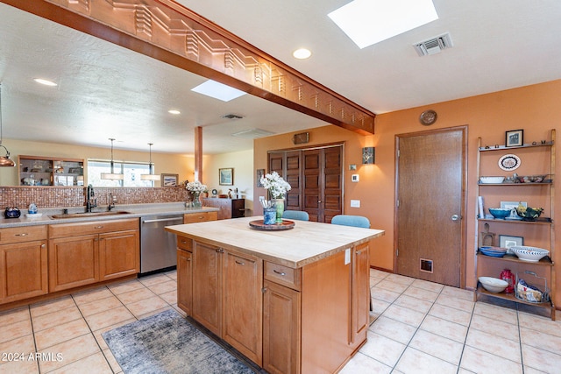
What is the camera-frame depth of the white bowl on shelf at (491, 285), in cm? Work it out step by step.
Edges: (478, 278), (508, 285)
True span parallel to the image plane ~ 34.4 cm
Span in the image = sqrt((508 - 478)**2 + (285 - 278)**2) = 31 px
Focal length ~ 250 px
Depth = focal length * true span / span in the image = 250 * 34.4 / 31 = 277.4 cm
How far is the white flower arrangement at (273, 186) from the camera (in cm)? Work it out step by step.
Edges: (261, 175), (284, 197)
True span parallel to the image plane ~ 29.7 cm
Span in the image = sqrt((284 - 261)**2 + (197 - 175)**2) = 32 px
Depth = focal length * true span / span in the image = 250 * 29.7 / 32 = 232.0 cm
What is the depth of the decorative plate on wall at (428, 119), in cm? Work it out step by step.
Edges: (419, 117), (437, 117)
True span parallel to the image plane ~ 25.1 cm
Span in the image = 437 - 419 = 18 px
Depth = focal length * true span / span in the image = 250 * 25.1 / 18 = 348.6 cm
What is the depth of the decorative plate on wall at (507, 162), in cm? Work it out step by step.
Edges: (497, 162), (520, 162)
True span parallel to the image plane ~ 26.7 cm
Span in the image = 520 - 497 = 23 px
Depth = focal length * true span / span in the image = 250 * 26.7 / 23 = 290.2 cm
